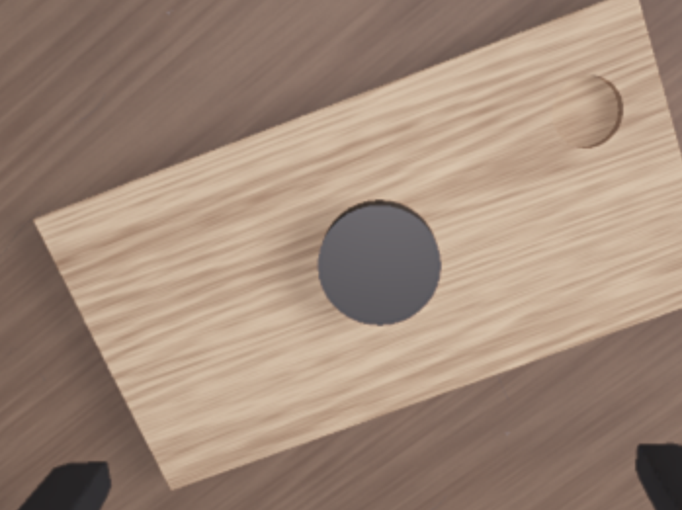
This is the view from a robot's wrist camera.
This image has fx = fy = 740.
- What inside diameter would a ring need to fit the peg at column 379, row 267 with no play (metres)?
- 0.037 metres
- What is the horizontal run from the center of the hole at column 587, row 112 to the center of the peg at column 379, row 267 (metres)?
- 0.078 metres
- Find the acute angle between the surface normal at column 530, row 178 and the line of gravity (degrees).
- 0 degrees
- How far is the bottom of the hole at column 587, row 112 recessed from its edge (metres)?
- 0.005 metres
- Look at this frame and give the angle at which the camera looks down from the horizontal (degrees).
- 77 degrees
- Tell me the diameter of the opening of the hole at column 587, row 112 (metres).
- 0.022 metres
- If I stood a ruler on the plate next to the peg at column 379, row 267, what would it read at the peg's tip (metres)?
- 0.012 metres
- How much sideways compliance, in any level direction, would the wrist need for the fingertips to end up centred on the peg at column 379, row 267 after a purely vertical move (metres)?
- 0.010 metres
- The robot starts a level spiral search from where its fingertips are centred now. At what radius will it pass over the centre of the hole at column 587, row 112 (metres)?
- 0.073 metres
